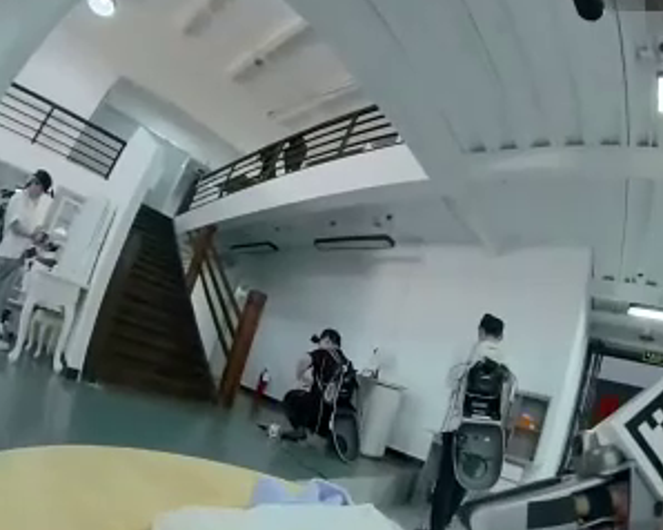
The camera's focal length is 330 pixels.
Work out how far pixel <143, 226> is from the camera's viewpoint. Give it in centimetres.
About 606.7 centimetres.

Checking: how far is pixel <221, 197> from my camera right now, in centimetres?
About 591.6 centimetres.

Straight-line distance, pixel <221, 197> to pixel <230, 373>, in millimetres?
About 3520 millimetres.

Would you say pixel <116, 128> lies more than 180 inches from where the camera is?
Yep.

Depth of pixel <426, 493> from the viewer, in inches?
About 94.2 inches.

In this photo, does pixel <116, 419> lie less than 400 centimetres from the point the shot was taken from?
Yep.

